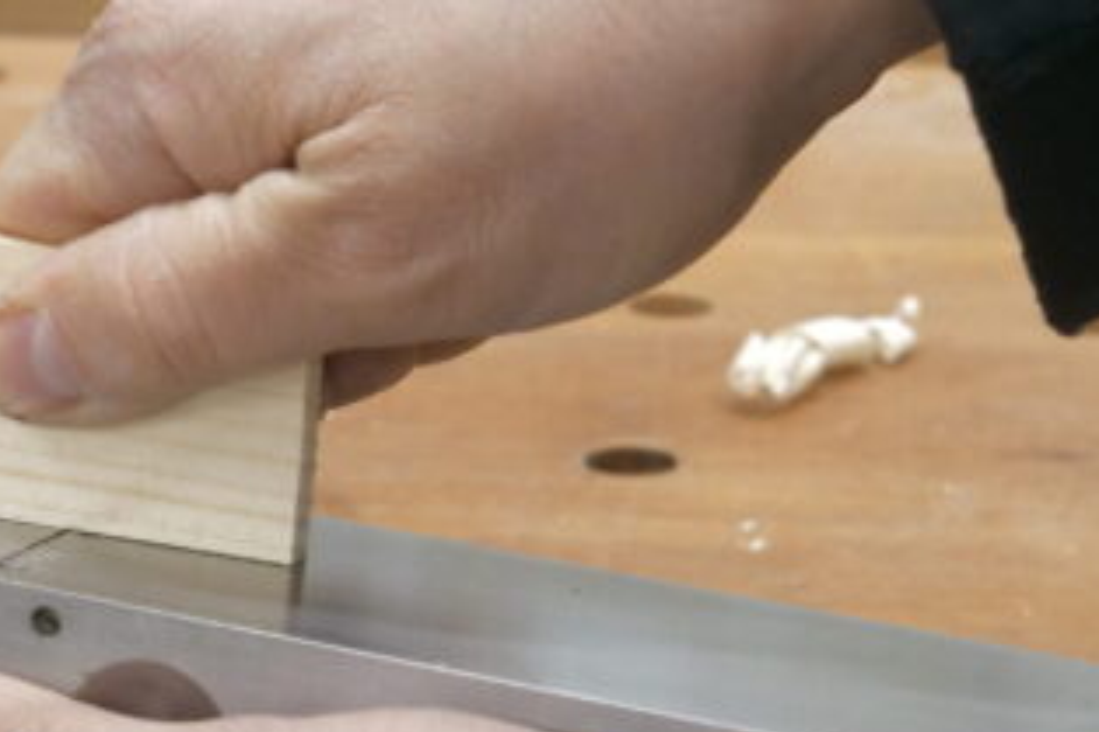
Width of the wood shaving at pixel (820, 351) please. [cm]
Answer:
roughly 1.3 centimetres
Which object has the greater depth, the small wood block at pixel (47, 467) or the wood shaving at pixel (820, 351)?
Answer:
The wood shaving is further away.
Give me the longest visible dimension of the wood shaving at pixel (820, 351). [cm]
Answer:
Best guess, 4.7 centimetres.
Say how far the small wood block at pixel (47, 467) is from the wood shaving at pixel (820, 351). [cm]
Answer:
They're about 29.6 centimetres apart.
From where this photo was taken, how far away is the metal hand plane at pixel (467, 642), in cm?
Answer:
Looks like 56.9 centimetres.
